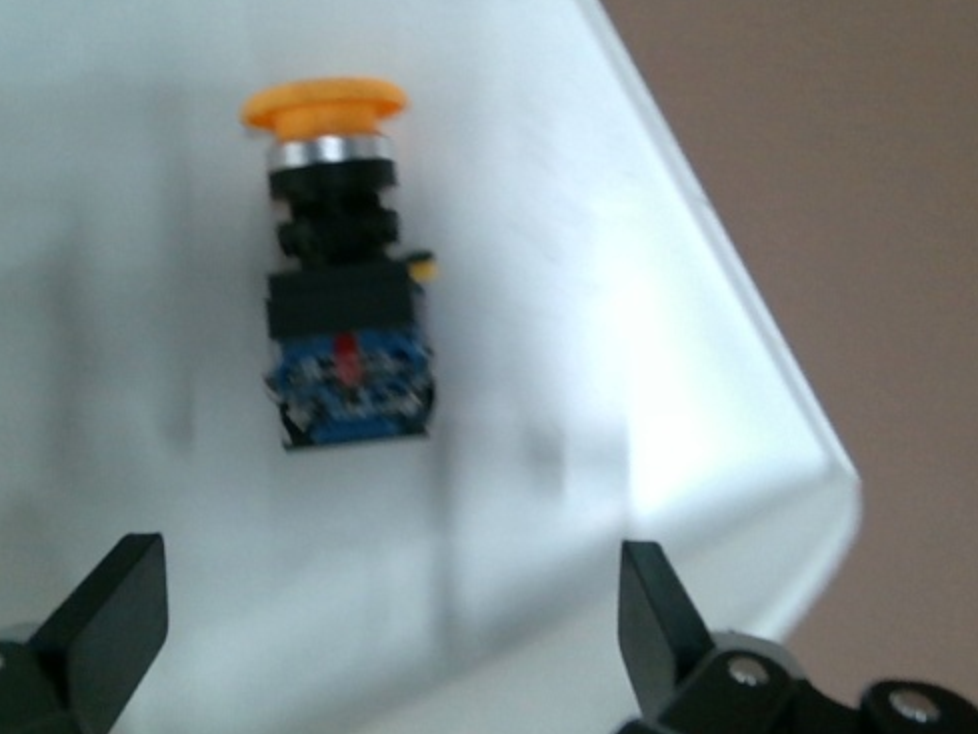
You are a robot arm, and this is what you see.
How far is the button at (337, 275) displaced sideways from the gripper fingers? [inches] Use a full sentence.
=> Seen from the wrist camera, the button at (337, 275) is offset from the fingertips by 0.6 in left.
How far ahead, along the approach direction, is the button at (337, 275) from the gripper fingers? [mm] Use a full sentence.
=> The remaining forward travel before the fingers are even with the button at (337, 275) is 25 mm.
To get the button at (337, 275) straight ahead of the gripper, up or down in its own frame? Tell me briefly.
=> Move up.
